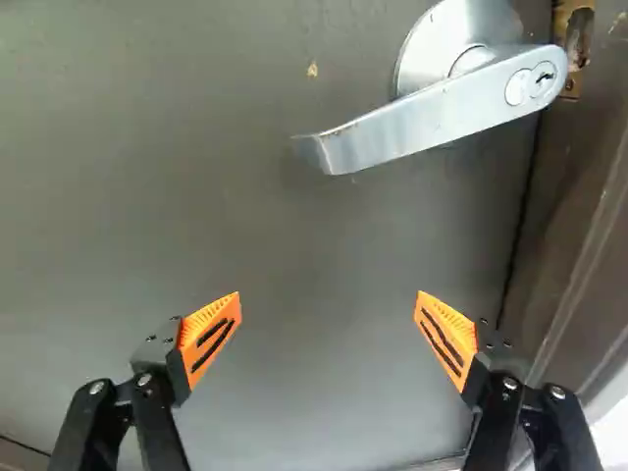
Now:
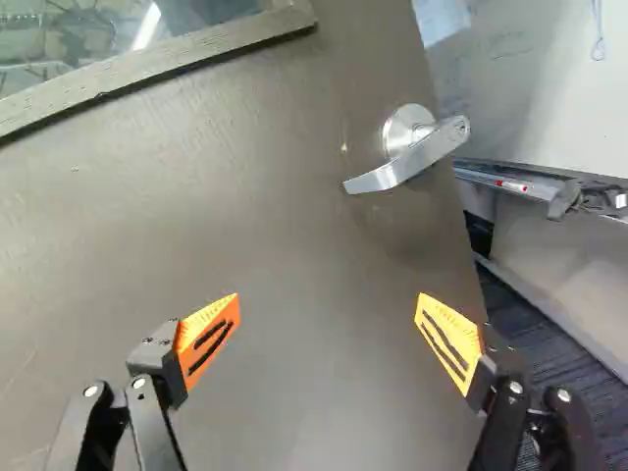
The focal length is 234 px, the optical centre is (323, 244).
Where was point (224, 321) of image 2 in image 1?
on the gripper
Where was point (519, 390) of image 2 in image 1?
on the gripper
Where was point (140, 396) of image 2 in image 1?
on the gripper
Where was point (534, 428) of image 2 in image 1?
on the gripper
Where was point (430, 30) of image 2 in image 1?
out of view
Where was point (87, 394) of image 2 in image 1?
on the gripper
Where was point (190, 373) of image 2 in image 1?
on the gripper
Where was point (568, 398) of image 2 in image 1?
on the gripper
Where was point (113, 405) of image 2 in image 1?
on the gripper
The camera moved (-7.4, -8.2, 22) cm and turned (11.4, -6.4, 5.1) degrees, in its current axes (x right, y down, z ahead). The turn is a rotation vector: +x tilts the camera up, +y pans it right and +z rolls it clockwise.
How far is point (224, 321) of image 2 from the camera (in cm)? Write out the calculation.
Same point in image 1: it moves with the camera, so can't triangulate
Depth ≈ 16.3 cm
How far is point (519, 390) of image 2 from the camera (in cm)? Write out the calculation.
Same point in image 1: it moves with the camera, so can't triangulate
Depth ≈ 10.0 cm
